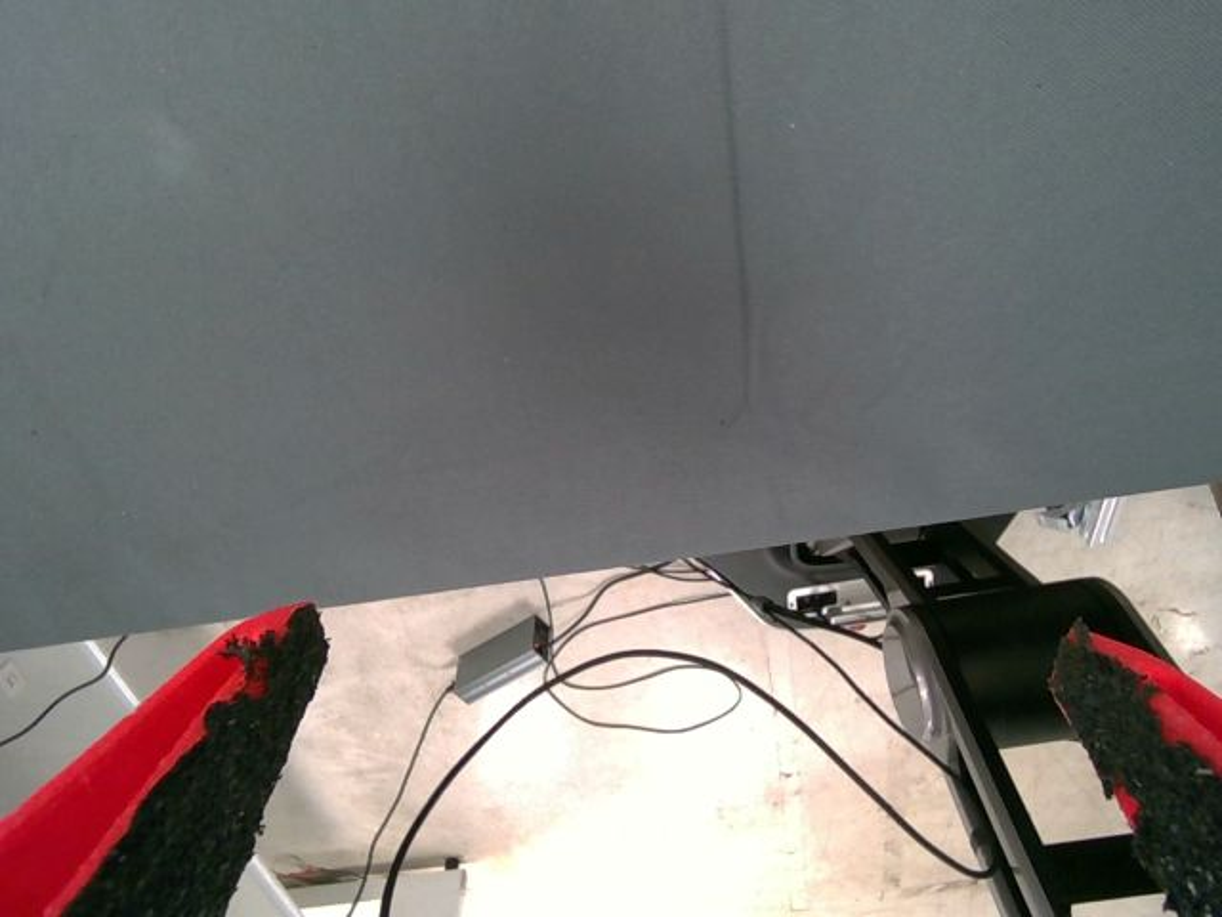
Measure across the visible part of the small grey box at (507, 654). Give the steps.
True span ≈ 22.1 cm
Endpoints: (455, 684), (548, 632)
Span in the image = √((548 − 455)² + (684 − 632)²) = 107 px
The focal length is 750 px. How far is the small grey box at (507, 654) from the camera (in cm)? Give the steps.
Depth = focal length × true span ÷ span in the image = 750 × 22.1 ÷ 107 = 154.9 cm
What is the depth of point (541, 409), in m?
0.28
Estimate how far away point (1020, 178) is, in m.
0.24
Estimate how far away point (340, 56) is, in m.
0.22
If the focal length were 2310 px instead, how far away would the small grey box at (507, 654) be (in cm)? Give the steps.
Depth = focal length × true span ÷ span in the image = 2310 × 22.1 ÷ 107 = 477.1 cm
